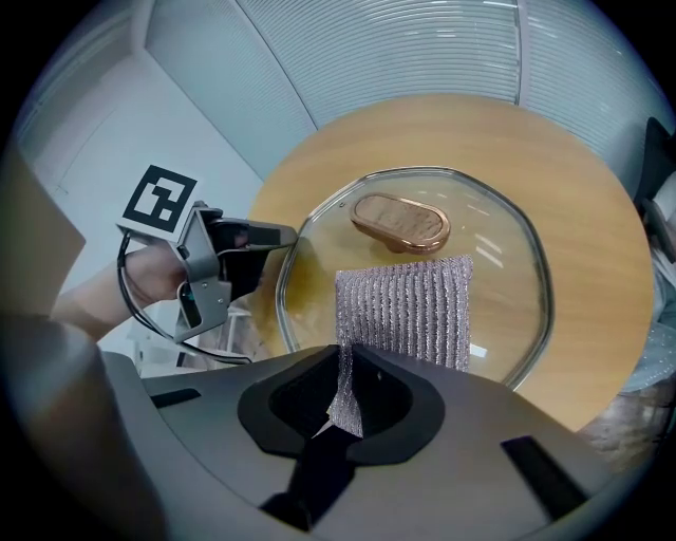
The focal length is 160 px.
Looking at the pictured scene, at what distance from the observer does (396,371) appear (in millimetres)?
70

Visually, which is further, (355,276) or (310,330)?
(310,330)

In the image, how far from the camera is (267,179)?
16.74 inches

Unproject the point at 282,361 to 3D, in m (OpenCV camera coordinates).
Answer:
(-0.034, 0.051, 0.078)

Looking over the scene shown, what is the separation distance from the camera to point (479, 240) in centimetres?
13.2

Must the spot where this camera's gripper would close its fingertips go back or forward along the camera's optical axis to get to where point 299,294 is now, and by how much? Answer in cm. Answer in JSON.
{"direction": "forward", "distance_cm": 8.2}

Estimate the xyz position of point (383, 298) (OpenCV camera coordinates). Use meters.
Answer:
(0.027, 0.019, 0.107)

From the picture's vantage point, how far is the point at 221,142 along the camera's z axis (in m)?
1.060

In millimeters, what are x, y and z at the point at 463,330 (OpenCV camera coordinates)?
(77, 39, 86)

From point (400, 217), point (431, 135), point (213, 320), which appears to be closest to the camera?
point (400, 217)

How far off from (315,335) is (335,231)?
0.131 meters

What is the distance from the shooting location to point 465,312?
0.285ft

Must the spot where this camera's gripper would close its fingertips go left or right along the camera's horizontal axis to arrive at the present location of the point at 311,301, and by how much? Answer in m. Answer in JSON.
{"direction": "left", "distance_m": 0.031}

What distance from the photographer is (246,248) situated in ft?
0.504

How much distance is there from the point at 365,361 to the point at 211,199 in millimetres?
2010

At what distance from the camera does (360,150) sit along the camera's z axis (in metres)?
0.291

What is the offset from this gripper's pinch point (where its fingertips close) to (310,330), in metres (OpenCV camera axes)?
(-0.030, 0.011, 0.058)

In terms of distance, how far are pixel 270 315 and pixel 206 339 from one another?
78.00 inches

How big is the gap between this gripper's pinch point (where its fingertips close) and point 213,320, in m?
0.123

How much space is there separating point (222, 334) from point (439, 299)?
1.800 m

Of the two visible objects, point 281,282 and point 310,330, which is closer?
point 310,330

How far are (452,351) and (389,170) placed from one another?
243mm

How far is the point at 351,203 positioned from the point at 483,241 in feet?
0.568

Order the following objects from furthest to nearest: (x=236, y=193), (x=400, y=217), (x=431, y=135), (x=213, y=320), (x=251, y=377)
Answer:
(x=236, y=193), (x=431, y=135), (x=213, y=320), (x=400, y=217), (x=251, y=377)

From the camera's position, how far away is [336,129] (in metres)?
0.425

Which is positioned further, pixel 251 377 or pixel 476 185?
pixel 476 185

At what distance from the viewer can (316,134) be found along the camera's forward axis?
0.474 metres
